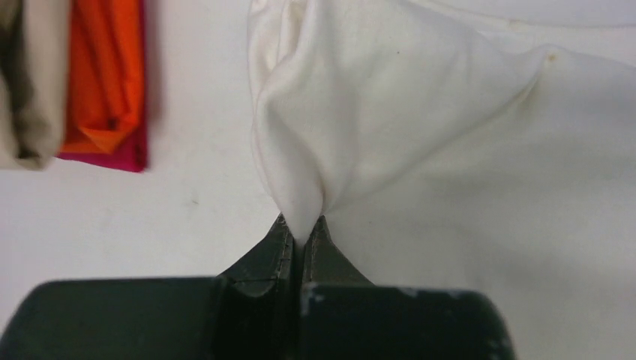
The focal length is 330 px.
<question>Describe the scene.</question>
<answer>A dark gripper at the bottom of the view is pinching the edge of a white cloth on a pale surface. Folded fabrics in beige, orange and deep pink lie at the upper left. The view looks down from close up and is slightly blurry.</answer>
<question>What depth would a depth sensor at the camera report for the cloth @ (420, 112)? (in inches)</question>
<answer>6.6</answer>
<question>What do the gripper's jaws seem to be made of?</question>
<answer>They seem to be made of dark plastic or rubber.</answer>
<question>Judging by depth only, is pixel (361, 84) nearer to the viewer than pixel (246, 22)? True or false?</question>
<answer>true</answer>
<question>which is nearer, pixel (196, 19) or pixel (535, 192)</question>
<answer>pixel (535, 192)</answer>
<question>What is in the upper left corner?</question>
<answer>It is a group of folded fabrics in beige, orange and deep pink.</answer>
